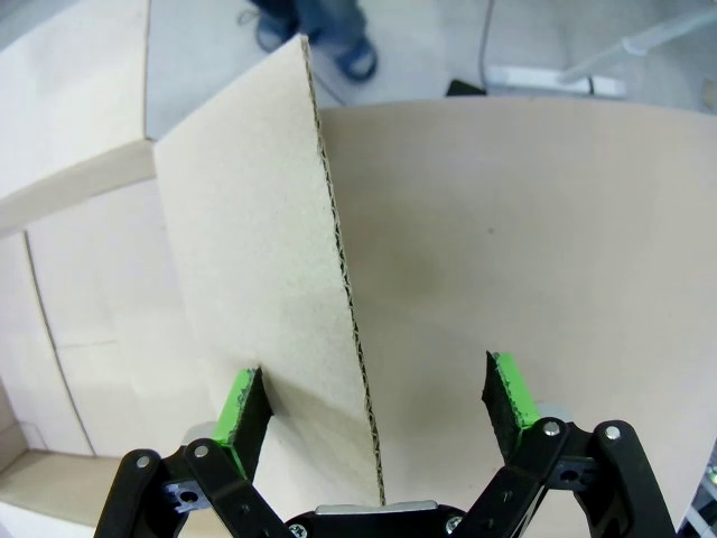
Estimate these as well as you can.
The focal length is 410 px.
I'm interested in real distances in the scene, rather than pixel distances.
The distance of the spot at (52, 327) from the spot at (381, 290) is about 0.310 m.
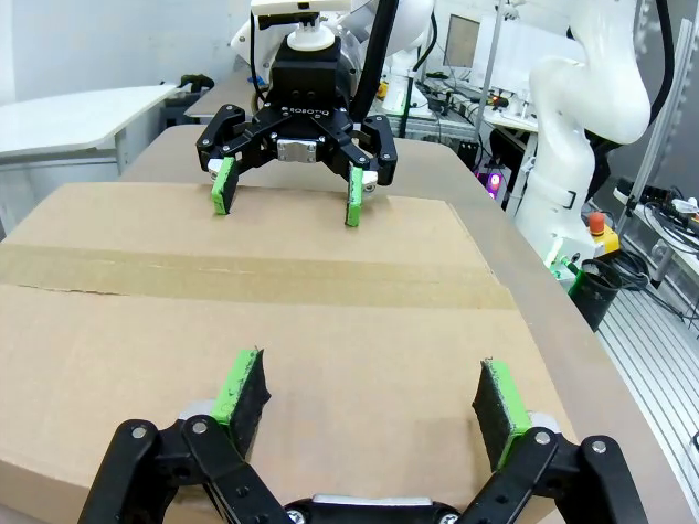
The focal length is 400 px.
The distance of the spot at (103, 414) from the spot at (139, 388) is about 0.020 m.
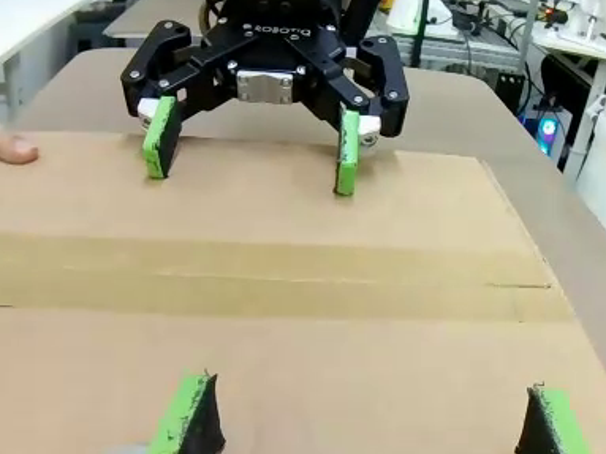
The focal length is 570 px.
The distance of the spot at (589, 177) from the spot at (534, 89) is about 1.200 m.
